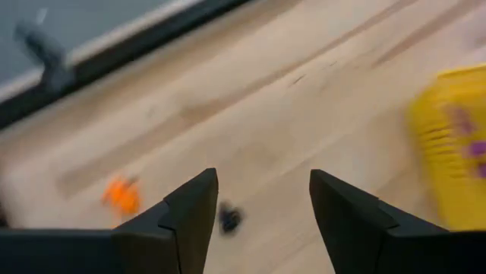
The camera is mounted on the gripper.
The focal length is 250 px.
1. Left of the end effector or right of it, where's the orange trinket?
left
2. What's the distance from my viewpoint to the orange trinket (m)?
roughly 0.235 m
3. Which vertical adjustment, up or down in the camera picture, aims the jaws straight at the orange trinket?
down
